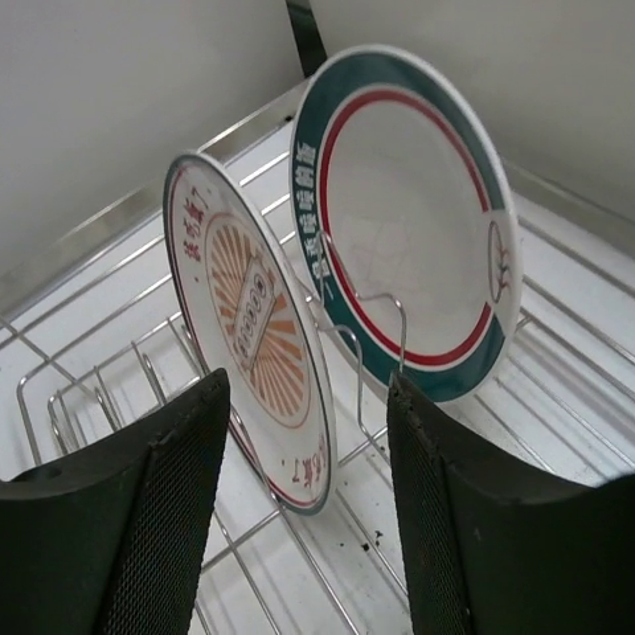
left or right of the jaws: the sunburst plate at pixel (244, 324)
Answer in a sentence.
To grasp the sunburst plate at pixel (244, 324), the jaws have to slide left.

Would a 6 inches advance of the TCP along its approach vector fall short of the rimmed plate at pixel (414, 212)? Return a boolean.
false

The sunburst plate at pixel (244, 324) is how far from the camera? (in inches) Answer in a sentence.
Measured from the camera, the sunburst plate at pixel (244, 324) is 10.6 inches away.

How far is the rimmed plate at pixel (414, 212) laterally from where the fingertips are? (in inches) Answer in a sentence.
I need to move sideways to line up with the rimmed plate at pixel (414, 212), and the move is 1.8 inches to the right.

